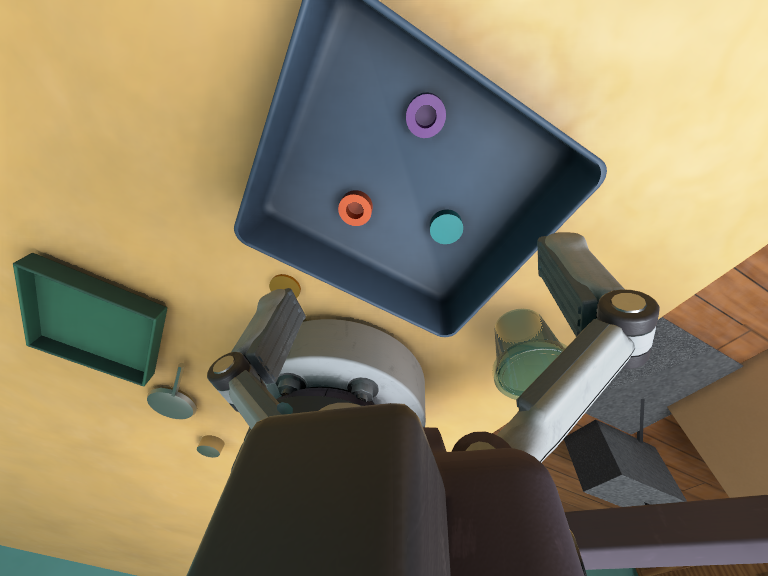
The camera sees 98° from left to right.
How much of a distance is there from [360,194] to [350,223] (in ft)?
0.069

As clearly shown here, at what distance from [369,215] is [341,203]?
20 millimetres

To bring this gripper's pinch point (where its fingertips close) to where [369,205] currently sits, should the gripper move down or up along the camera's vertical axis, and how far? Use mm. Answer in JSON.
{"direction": "up", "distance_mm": 50}

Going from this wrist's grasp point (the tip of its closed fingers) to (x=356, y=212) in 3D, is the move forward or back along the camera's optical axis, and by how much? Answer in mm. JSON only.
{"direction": "forward", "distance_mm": 103}

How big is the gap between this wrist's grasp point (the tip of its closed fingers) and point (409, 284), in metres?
0.133

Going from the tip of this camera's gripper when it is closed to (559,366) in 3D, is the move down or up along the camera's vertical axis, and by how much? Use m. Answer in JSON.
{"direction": "down", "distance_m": 0.020}

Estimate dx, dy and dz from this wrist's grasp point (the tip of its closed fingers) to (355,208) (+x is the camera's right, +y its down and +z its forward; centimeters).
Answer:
(-2.9, -5.1, 10.1)

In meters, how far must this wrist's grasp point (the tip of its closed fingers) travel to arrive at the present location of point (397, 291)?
0.120

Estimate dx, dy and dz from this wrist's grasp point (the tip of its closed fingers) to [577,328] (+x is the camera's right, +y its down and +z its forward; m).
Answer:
(0.043, 0.014, -0.037)

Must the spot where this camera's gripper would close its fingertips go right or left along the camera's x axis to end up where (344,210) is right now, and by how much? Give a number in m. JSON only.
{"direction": "left", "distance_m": 0.036}

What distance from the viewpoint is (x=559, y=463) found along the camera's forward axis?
203.1 centimetres

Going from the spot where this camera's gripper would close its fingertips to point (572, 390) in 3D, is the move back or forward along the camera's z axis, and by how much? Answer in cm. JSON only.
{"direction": "back", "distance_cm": 6.1}

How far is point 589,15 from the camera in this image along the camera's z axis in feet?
0.556

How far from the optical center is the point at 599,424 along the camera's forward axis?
5.690 feet

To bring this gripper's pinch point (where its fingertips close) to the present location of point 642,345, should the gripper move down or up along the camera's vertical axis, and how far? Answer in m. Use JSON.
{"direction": "down", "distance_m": 0.017}

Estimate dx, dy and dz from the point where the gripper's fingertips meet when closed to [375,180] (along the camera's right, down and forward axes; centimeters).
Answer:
(-1.5, -6.6, 9.0)

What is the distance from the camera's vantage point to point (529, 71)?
0.606 ft

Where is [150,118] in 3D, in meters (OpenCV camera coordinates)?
(-0.149, -0.108, 0.214)

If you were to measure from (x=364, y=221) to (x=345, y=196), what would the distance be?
2.1 centimetres

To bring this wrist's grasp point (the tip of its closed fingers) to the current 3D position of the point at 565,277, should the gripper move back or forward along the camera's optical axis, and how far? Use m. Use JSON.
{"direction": "back", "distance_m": 0.035}
